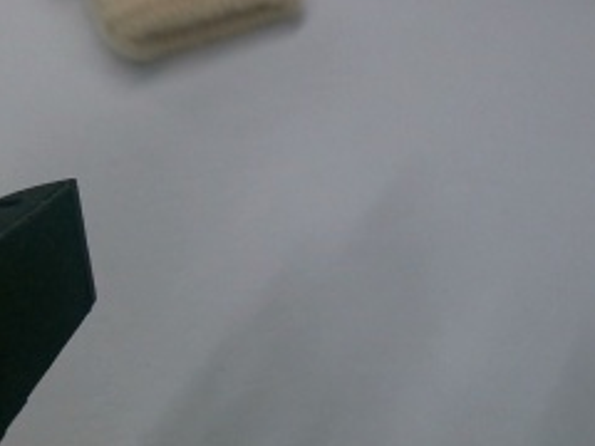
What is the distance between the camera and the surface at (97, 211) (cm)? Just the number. 17.3
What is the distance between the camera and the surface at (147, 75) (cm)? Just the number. 19.7
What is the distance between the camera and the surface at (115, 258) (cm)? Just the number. 16.6
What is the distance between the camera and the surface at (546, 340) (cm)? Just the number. 15.6
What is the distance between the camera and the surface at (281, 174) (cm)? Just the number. 18.0
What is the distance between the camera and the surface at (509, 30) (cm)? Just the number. 21.0
